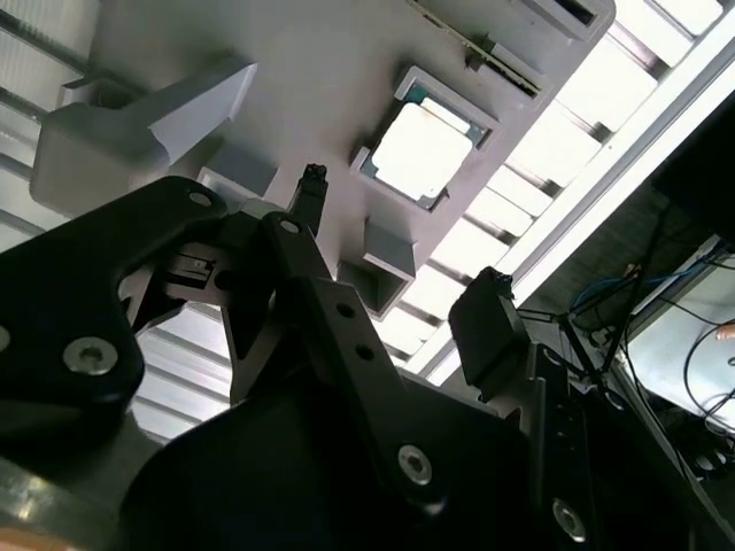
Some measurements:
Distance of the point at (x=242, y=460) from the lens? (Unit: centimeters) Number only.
6.1
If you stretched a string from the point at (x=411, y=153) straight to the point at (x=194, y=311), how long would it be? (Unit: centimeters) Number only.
19.5
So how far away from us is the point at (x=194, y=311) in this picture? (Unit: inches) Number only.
13.0
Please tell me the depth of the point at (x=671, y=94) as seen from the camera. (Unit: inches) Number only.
9.6
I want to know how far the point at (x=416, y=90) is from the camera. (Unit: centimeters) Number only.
22.7
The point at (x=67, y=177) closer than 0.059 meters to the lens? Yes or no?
No.
